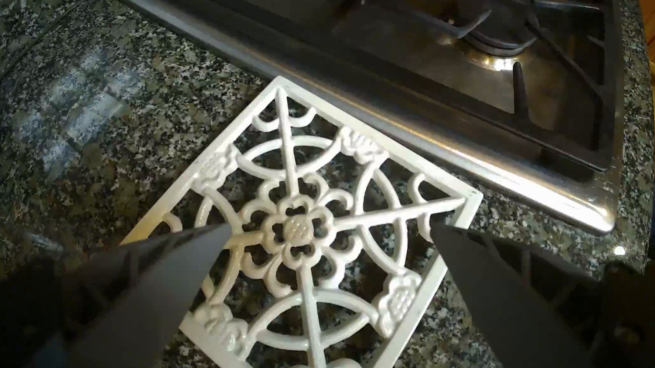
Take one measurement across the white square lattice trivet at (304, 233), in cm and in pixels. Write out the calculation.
Actual span: about 17.1 cm
Edges: (218, 365), (373, 129)
Span in pixels = sqrt((373 - 218)^2 + (365 - 129)^2) = 282 px
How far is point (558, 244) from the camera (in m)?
0.197
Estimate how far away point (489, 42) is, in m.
0.261
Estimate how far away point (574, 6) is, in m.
0.272
